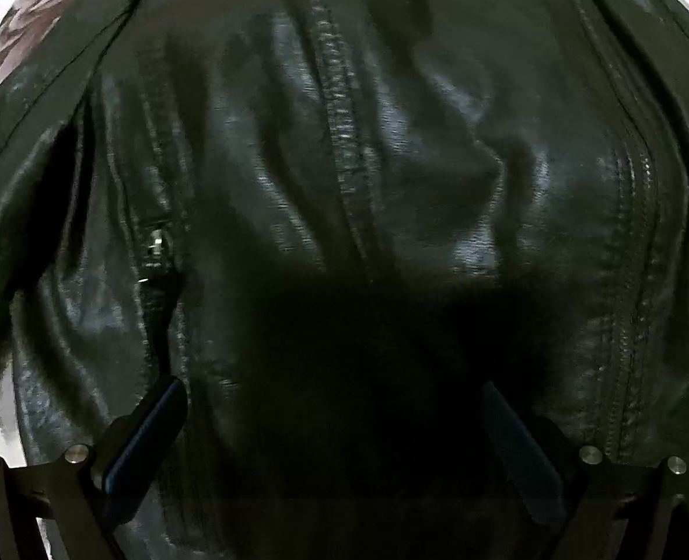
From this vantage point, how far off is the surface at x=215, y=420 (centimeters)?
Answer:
about 11.9 centimeters
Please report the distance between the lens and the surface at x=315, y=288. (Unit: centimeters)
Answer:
about 11.9 centimeters
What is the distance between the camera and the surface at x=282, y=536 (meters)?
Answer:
about 0.109 meters
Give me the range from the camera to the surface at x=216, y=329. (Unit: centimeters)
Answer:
about 12.3 centimeters
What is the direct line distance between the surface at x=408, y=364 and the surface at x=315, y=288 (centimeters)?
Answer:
about 3.9 centimeters
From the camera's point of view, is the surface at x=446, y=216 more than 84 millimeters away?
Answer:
yep
